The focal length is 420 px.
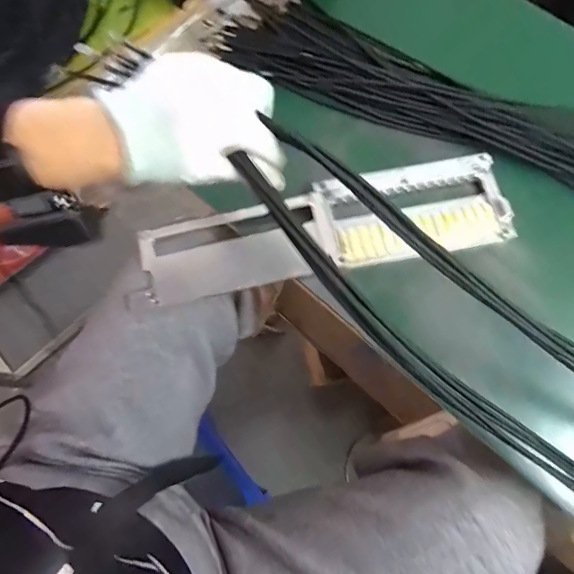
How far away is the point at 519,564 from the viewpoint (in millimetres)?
359

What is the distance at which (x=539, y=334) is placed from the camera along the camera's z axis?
1.166ft

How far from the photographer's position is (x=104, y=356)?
45.6 cm

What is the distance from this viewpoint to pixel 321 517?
0.441 m

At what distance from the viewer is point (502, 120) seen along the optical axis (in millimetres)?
472

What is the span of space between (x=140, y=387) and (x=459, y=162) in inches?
16.92

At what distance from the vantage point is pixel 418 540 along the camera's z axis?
1.231ft

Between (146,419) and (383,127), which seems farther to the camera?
(383,127)

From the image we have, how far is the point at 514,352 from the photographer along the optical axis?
482 millimetres

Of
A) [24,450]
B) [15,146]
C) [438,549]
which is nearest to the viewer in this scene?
[15,146]

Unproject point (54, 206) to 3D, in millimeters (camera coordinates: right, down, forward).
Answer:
(-161, -56, 289)

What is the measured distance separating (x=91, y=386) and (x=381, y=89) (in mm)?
476

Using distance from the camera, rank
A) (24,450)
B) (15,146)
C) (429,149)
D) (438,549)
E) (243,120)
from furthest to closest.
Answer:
(429,149)
(24,450)
(438,549)
(243,120)
(15,146)

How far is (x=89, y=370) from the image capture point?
462mm

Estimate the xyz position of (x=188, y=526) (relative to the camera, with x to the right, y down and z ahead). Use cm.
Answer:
(-10.3, 25.0, 43.4)

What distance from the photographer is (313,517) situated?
1.475 ft

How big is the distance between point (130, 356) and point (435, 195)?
38.2 centimetres

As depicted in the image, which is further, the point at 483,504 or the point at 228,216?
the point at 228,216

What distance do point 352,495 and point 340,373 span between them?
1.471ft

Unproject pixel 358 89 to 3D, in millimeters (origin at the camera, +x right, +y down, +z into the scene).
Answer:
(85, -235, 495)

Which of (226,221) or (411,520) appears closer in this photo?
(411,520)

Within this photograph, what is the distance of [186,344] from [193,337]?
0.010 meters

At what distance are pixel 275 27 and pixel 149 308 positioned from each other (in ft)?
1.231
